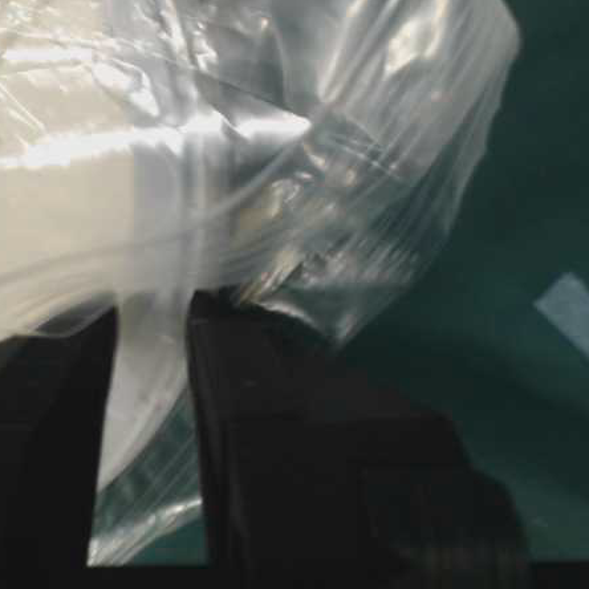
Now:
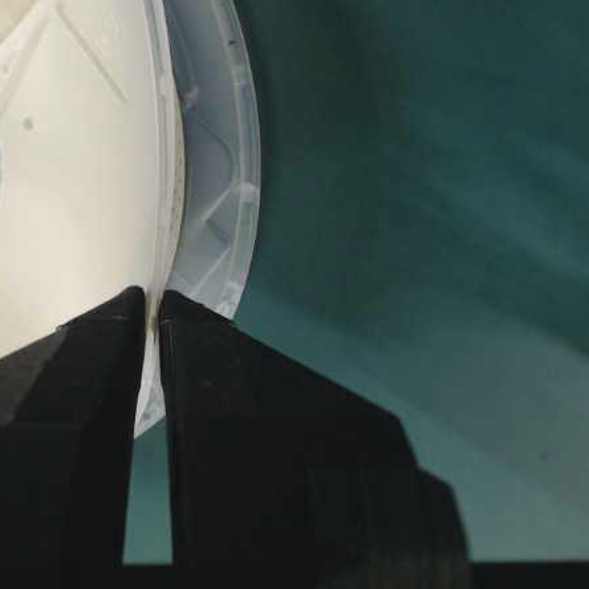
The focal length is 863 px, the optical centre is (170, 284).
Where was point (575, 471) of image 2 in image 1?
out of view
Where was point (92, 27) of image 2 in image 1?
out of view
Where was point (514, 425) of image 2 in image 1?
out of view
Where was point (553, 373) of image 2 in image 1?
out of view
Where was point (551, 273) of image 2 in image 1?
out of view
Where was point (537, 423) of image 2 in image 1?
out of view
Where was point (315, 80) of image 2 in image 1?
out of view
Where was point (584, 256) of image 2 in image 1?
out of view
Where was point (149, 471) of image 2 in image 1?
out of view
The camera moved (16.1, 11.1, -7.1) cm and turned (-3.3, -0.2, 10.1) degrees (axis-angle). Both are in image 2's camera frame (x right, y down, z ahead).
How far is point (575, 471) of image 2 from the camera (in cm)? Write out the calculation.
Same point in image 1: out of view, so can't triangulate
Depth ≈ 16.5 cm
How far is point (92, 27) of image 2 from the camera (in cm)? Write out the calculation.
Same point in image 1: out of view, so can't triangulate
Depth ≈ 18.1 cm
